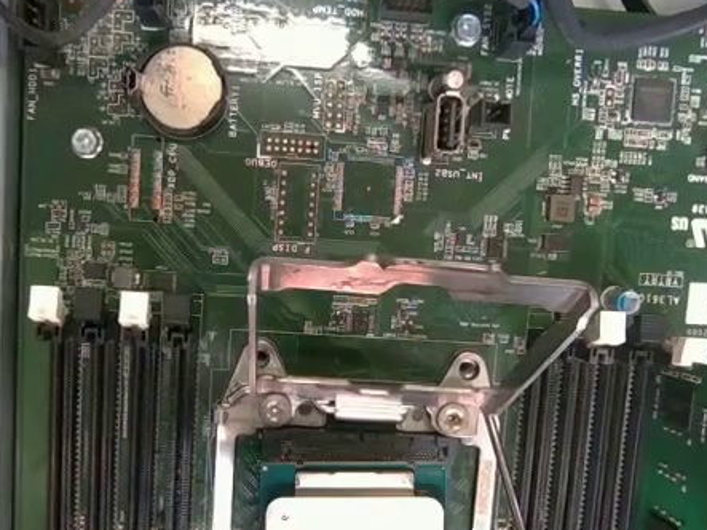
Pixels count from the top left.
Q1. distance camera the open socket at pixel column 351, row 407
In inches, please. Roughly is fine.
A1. About 6 in

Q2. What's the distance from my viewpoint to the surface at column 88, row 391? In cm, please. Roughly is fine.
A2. About 16 cm

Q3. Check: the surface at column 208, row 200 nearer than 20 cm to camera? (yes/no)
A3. Yes

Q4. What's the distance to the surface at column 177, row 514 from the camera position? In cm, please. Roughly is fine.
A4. About 16 cm

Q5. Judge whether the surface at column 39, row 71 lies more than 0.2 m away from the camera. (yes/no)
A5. No

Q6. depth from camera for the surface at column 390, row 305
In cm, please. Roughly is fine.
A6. About 17 cm

